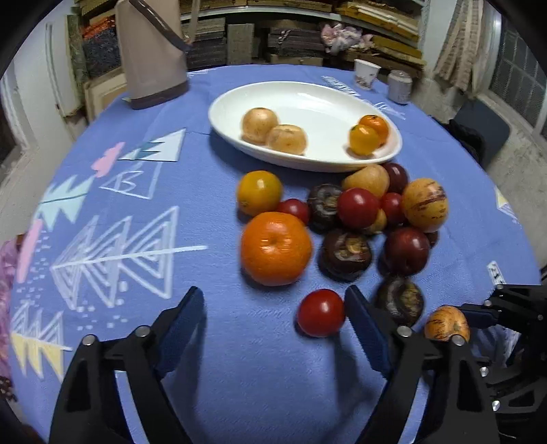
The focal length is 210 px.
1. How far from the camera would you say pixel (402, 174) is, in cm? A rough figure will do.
18 cm.
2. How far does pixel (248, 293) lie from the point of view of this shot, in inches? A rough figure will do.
6 in.
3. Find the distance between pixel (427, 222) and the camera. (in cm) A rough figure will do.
13 cm.
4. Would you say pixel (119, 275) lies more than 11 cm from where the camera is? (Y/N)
Y.
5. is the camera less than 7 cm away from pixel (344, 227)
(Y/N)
N.
